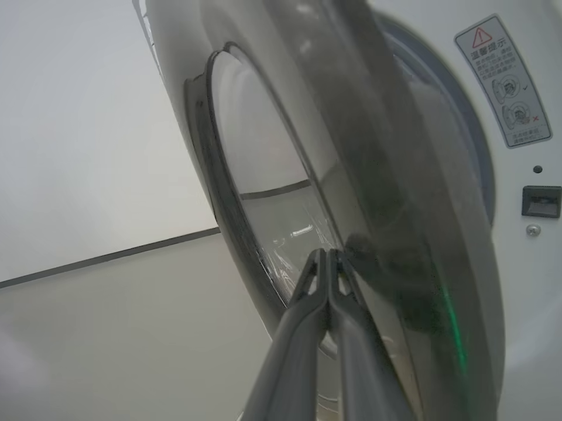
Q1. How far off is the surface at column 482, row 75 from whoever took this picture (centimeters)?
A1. The camera is 15.5 centimeters from the surface at column 482, row 75.

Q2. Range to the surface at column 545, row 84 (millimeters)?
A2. I'd say 131 millimeters.

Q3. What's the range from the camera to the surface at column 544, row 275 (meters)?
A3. It's roughly 0.165 meters from the lens.

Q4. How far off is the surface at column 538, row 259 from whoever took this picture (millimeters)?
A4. Approximately 167 millimeters.

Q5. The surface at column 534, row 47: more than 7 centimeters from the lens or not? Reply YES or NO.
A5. YES

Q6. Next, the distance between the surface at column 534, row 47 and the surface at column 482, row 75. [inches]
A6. Somewhere around 1.2 inches.

